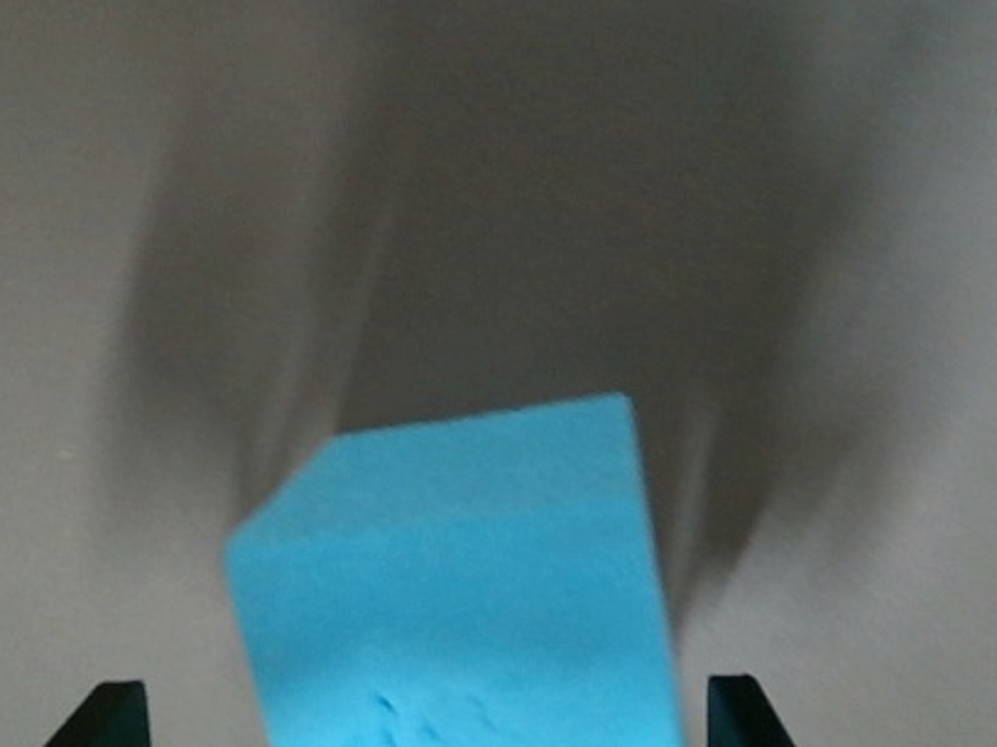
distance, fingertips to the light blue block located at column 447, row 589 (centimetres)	4.6
